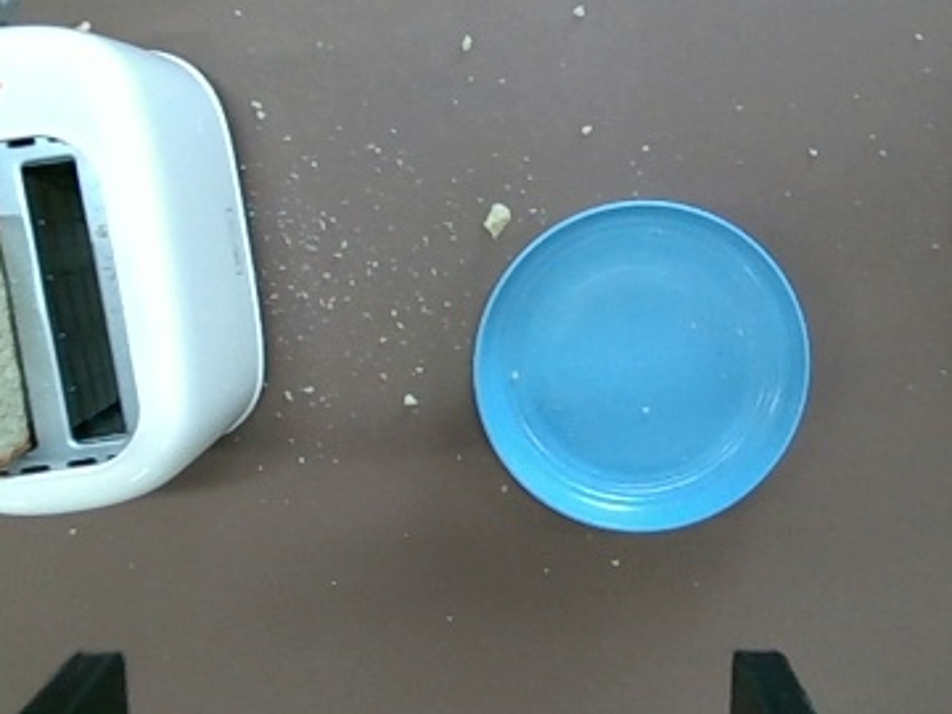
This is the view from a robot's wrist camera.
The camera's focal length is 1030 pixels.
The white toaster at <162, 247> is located 338 mm from the end effector's fingertips.
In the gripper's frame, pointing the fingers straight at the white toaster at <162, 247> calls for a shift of 141 mm left and 53 mm up.
